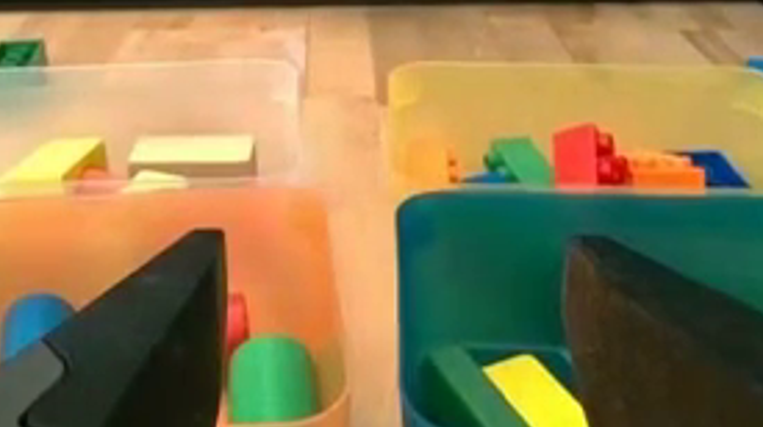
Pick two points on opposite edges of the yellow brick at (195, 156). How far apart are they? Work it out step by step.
Physical size: about 6.1 cm
Opposite edges: (131, 156), (253, 156)
Apparent size = 253 - 131 = 122 px
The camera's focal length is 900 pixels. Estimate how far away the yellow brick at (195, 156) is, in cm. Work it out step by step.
Distance from the camera = focal length * physical size / apparent size = 900 * 6.1 / 122 = 45.0 cm
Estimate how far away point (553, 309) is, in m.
0.34
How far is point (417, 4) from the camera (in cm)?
75.2
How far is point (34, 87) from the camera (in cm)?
47.7
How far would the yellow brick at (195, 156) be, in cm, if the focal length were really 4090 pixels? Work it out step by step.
Distance from the camera = focal length * physical size / apparent size = 4090 * 6.1 / 122 = 204.5 cm
